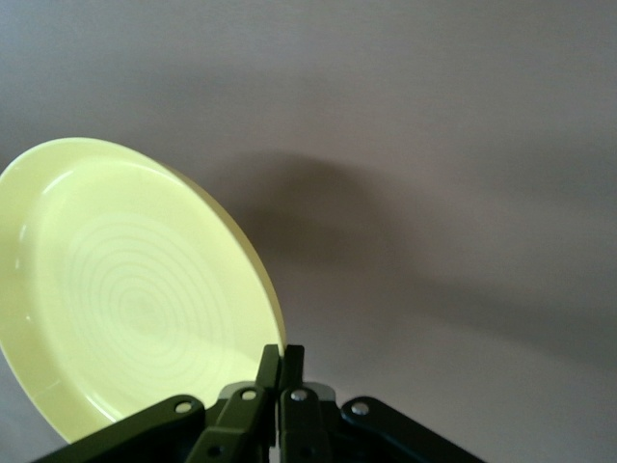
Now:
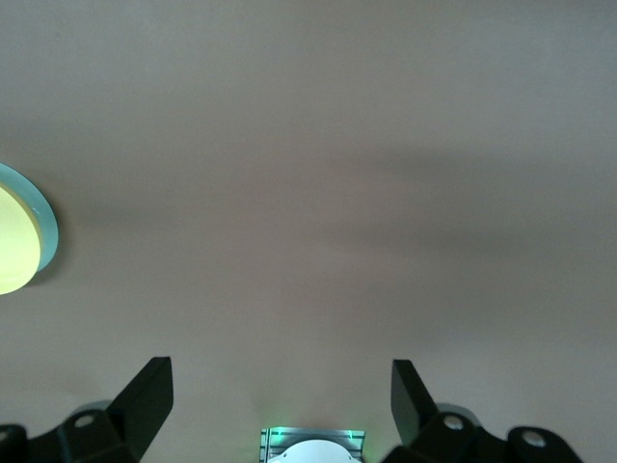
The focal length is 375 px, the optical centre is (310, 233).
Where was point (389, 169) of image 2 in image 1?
[464, 261]
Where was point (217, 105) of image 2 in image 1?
[169, 103]
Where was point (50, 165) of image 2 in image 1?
[1, 163]
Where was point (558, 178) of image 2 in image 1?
out of view
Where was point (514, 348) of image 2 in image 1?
out of view
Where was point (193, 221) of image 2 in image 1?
hidden
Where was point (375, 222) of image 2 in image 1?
[422, 347]
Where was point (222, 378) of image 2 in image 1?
out of view
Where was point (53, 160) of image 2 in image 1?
[2, 157]
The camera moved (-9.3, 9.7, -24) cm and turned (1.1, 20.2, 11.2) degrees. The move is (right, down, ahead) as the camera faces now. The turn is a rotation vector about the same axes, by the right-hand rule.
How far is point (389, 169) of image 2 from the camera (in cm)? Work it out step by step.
Match in image 1: (464, 261)
Lens distortion: small
With the camera's turn undone = (464, 261) rotated by (-1.1, -20.2, -11.2) degrees = (328, 250)
Parallax in y = 250 - 169 = 81 px
Pixels from centre = 250 - 233 = 17 px
Depth = (focal length · move down - pixels from centre · move ahead) / parallax = (375 · 9.7 - 17 · (-24)) / 81 = (3637.5 - (-408)) / 81 = 4045.5 / 81 = 49.9 cm
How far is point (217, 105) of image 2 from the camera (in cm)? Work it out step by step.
Match in image 1: (169, 103)
Lens distortion: small
With the camera's turn undone = (169, 103) rotated by (-1.1, -20.2, -11.2) degrees = (-42, 132)
Parallax in x = -42 - 217 = -259 px
Pixels from centre = -42 - 310 = -352 px
Depth = (focal length · move right - pixels from centre · move ahead) / parallax = (375 · (-9.3) - (-352) · (-24)) / (-259) = (-3487.5 - 8448) / (-259) = -11935.5 / (-259) = 46.1 cm
